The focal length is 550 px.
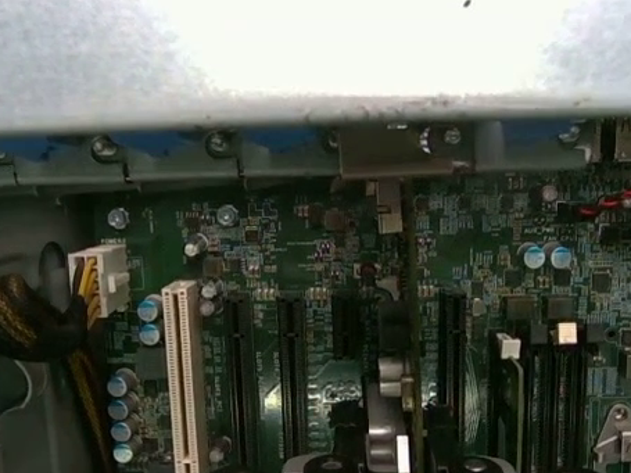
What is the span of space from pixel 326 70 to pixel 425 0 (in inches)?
0.47

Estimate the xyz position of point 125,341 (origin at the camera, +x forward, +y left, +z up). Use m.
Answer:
(0.217, 0.074, -0.041)

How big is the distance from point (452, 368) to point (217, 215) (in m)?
0.107

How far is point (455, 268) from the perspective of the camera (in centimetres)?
20.4

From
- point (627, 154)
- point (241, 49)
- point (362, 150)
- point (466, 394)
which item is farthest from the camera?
point (466, 394)

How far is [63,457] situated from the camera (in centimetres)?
20.0

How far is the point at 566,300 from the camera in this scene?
0.656ft

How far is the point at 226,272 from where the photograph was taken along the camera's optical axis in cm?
21.1

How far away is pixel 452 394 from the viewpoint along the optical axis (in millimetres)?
206

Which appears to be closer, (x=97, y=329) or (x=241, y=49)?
(x=241, y=49)

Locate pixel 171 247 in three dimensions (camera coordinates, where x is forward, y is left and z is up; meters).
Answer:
(0.212, 0.054, -0.004)

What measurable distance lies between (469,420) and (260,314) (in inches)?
3.63

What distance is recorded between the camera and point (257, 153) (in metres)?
0.097

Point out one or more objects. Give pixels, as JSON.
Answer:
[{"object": "gpu", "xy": [393, 394]}]

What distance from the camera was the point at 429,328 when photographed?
20.7cm

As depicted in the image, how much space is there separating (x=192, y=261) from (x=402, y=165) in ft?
0.437

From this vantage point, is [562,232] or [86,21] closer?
[86,21]

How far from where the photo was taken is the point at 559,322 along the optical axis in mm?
192
